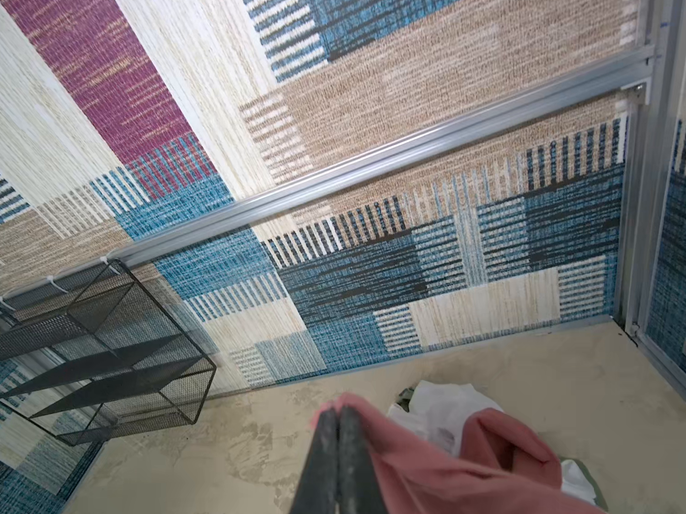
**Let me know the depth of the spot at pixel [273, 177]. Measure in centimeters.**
Somewhere near 47cm.

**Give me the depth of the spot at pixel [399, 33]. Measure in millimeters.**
Its depth is about 369mm.

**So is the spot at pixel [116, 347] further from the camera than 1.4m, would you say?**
no

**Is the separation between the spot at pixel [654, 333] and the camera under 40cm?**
no

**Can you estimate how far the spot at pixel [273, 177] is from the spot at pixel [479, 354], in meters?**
Roughly 0.47m in a straight line.

